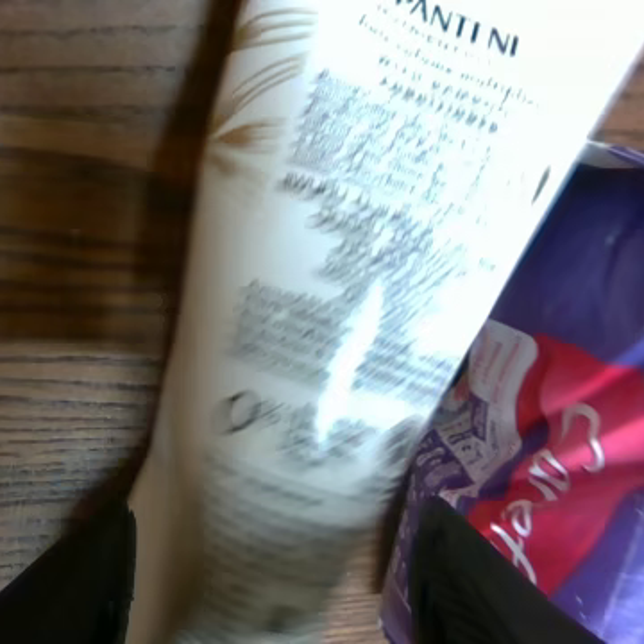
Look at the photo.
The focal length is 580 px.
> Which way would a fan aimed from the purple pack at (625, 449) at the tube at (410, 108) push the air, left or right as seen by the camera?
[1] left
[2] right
1
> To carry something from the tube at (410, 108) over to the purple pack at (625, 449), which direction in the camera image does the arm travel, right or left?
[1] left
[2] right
2
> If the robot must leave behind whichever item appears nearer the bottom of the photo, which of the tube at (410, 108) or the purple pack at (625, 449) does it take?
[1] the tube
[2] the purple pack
1
